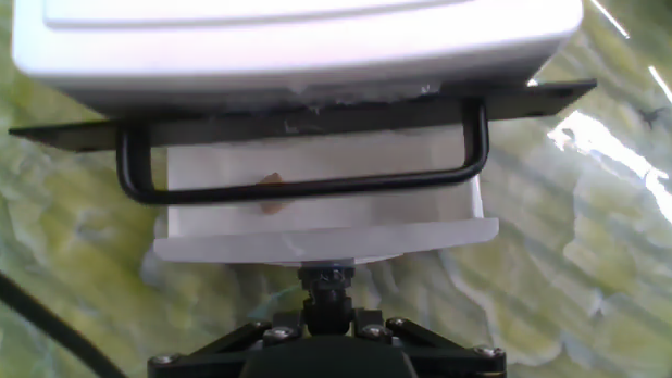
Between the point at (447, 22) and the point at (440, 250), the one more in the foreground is the point at (447, 22).
